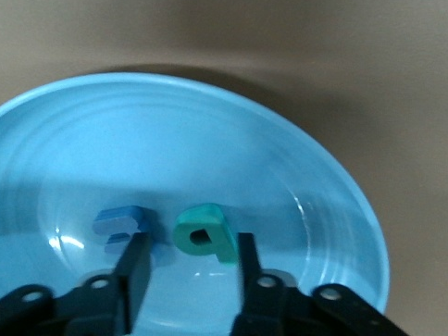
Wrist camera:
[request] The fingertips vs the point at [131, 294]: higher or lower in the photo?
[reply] Higher.
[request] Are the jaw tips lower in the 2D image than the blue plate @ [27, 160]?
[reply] Yes.
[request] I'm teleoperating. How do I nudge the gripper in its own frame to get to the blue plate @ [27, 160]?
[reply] Left: 69 millimeters; up: 45 millimeters; back: 10 millimeters.
